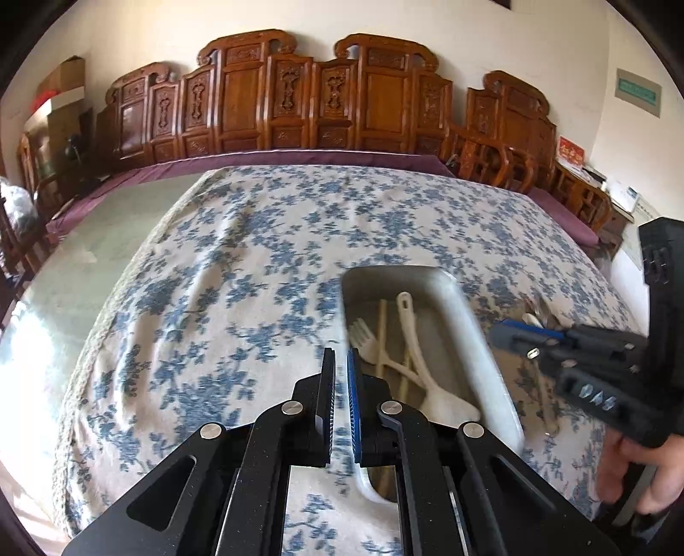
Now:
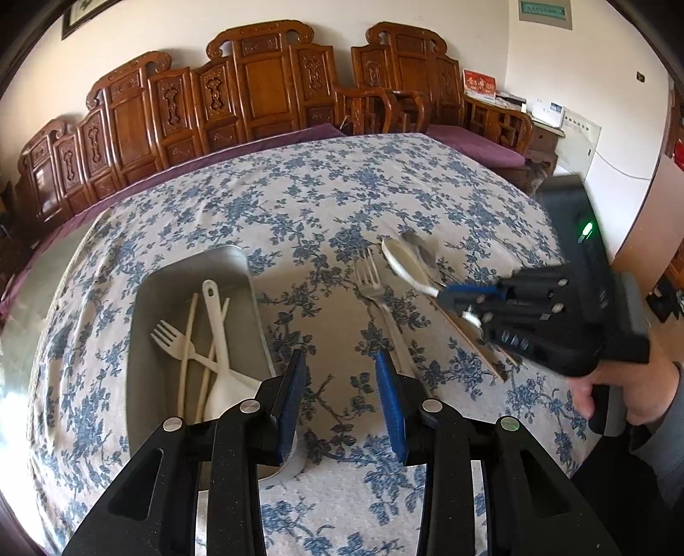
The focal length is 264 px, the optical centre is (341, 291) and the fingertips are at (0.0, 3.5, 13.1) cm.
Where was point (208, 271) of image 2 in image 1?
[403, 283]
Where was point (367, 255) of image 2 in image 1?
[516, 308]
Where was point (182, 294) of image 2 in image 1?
[364, 295]
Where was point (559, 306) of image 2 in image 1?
[635, 368]
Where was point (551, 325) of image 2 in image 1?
[634, 385]
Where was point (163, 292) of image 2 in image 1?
[353, 289]
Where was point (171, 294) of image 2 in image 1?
[356, 291]
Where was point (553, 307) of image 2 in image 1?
[630, 367]
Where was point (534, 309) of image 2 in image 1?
[622, 365]
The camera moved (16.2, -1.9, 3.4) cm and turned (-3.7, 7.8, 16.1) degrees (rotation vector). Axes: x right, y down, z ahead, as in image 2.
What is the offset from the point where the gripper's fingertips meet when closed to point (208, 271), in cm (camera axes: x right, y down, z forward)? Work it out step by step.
Same point in image 1: (403, 283)
Lens distortion: too large to triangulate
Depth by eye: about 24.5 cm
Right of the camera: about -13.6 cm
Down from the camera: about -2.0 cm
Offset = (right, down, depth) - fingertips = (-13.6, -2.0, 24.5) - (0.0, 3.5, 13.1) = (-13.6, -5.5, 11.4) cm
Between the fingers? no
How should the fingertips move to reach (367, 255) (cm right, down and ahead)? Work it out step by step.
Same point in image 1: (516, 308)
Lens distortion: too large to triangulate
Depth by eye: about 30.3 cm
Right of the camera = (x - centre x) * depth / focal length = (367 - 341) * 30.3 / 264 = 3.0 cm
Down from the camera = (y - centre y) * depth / focal length = (255 - 291) * 30.3 / 264 = -4.1 cm
Offset = (right, down, depth) - fingertips = (3.0, -4.1, 30.3) - (0.0, 3.5, 13.1) = (3.0, -7.6, 17.2) cm
Between the fingers? no
